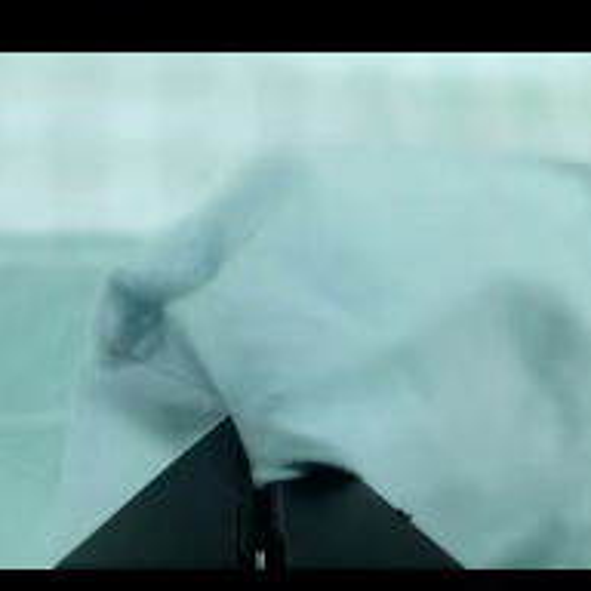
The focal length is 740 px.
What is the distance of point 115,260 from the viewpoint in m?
0.519

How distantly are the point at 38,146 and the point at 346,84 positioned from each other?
25.5 centimetres

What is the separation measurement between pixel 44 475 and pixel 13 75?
0.283 m

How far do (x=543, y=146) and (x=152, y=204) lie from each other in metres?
0.352

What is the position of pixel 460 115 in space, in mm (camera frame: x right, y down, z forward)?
(142, -155, 650)

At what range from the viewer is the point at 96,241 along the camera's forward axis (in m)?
0.521

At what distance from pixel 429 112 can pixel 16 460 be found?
1.412 ft

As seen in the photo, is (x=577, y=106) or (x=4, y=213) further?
(x=577, y=106)

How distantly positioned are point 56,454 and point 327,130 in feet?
1.072

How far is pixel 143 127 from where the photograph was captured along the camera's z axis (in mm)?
556

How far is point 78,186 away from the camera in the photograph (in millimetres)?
525

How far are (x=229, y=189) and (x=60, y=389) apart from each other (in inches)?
7.57

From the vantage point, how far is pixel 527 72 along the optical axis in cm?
68.4

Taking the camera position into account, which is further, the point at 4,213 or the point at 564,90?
the point at 564,90

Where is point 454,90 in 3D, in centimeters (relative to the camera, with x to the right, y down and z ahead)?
(13.7, -17.8, 65.5)

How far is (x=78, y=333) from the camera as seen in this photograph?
0.495 meters

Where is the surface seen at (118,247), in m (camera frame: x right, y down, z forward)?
(-0.126, -0.034, 0.524)

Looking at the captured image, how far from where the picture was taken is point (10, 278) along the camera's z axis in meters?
0.489

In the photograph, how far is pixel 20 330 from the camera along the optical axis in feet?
1.584

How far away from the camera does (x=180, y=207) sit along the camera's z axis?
54.9 cm
